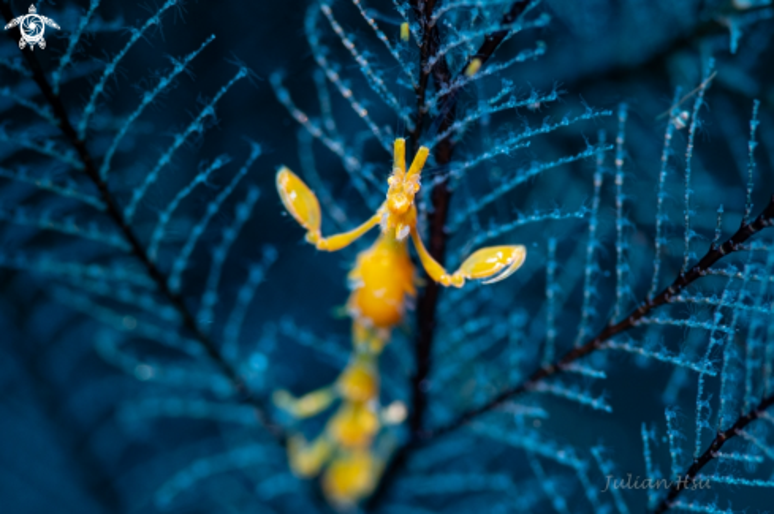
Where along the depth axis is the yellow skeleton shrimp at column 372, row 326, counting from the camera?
The camera is 2.4 centimetres from the yellow skeleton shrimp at column 372, row 326.
